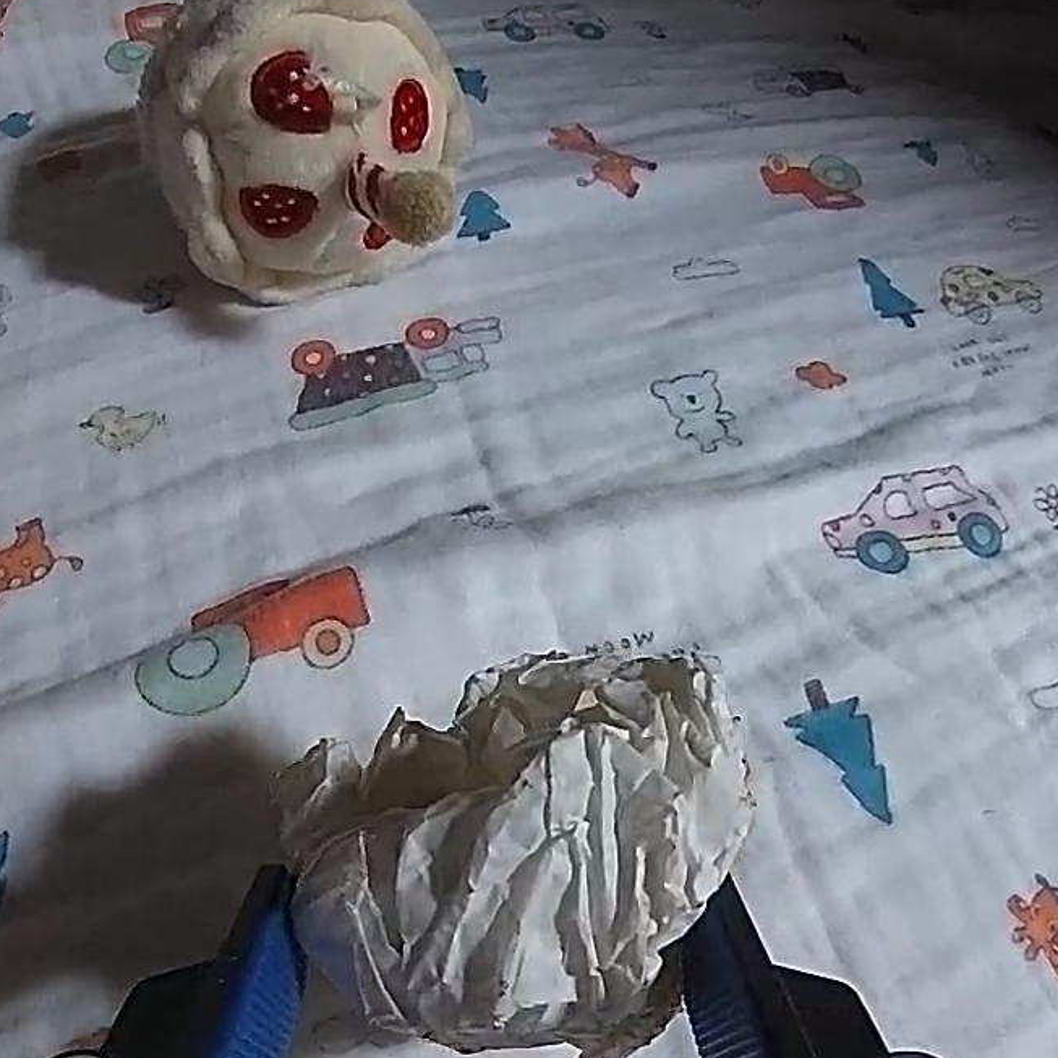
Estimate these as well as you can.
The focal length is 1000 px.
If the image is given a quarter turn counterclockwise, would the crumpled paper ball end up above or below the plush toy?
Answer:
above
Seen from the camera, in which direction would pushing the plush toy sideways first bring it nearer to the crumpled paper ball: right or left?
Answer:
right
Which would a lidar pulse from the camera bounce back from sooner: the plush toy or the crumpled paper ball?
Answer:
the crumpled paper ball
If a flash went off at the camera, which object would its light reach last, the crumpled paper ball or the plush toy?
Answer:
the plush toy
